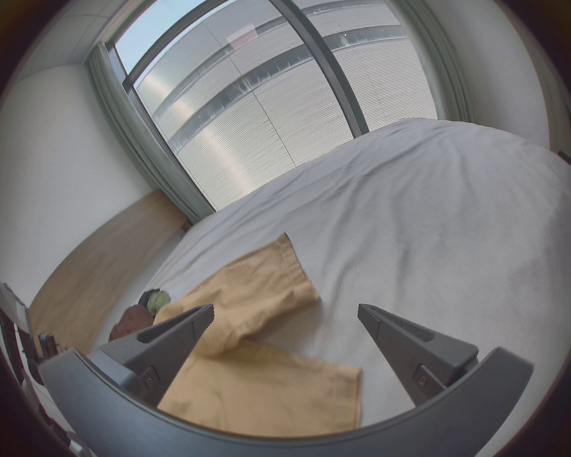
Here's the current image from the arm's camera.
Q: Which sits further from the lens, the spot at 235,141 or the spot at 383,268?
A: the spot at 235,141
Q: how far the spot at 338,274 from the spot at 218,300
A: 23.5 cm
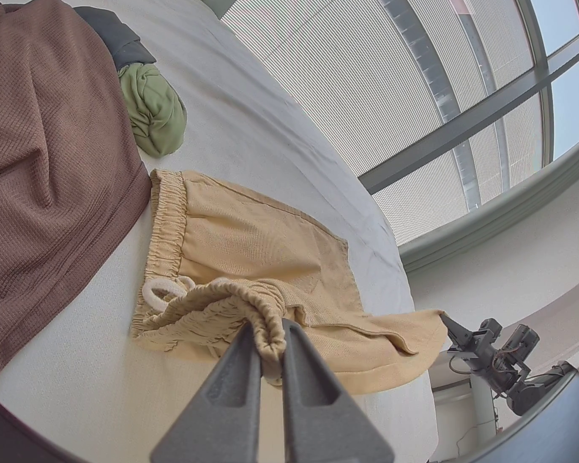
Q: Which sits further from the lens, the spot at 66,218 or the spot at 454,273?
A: the spot at 454,273
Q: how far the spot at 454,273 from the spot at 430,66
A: 153.1 cm
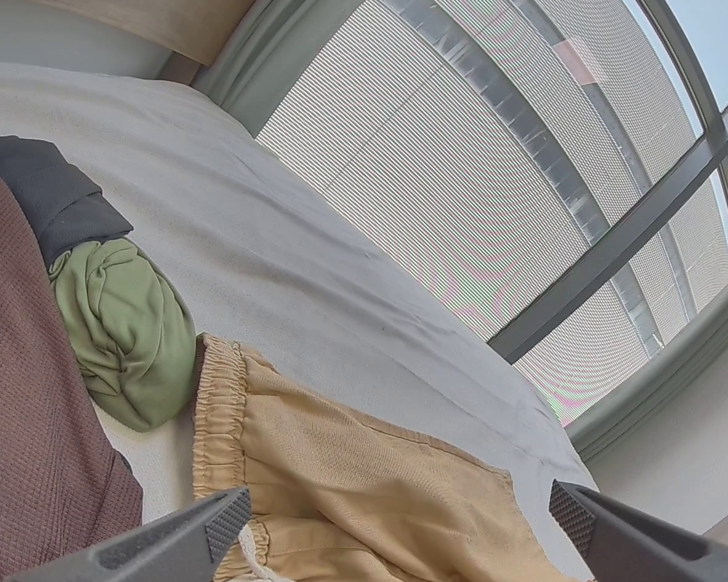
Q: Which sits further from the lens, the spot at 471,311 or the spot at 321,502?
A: the spot at 471,311
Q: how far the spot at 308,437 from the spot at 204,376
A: 7.2 cm
